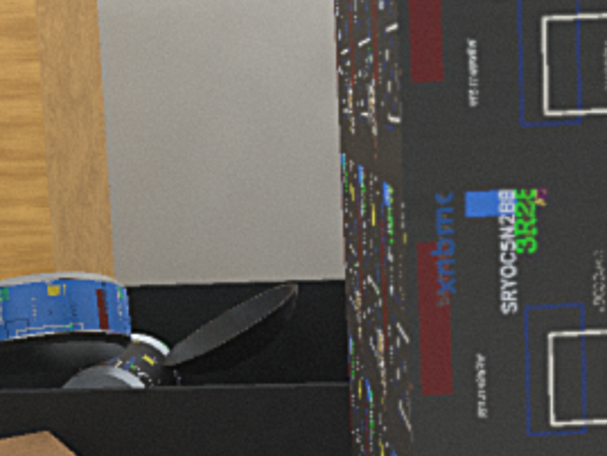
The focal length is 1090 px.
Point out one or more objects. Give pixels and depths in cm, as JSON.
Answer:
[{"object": "bowl", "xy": [231, 326], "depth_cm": 66.6}, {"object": "can", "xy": [44, 323], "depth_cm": 51.7}, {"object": "box", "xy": [502, 238], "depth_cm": 23.3}]

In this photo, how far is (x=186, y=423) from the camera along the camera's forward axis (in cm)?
46.1

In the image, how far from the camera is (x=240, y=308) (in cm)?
66.9

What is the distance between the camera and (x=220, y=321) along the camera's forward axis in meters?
0.67

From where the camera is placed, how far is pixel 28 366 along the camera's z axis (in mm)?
566

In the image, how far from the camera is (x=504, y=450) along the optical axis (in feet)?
0.78

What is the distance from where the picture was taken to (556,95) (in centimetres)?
23.0

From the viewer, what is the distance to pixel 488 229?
0.23 metres
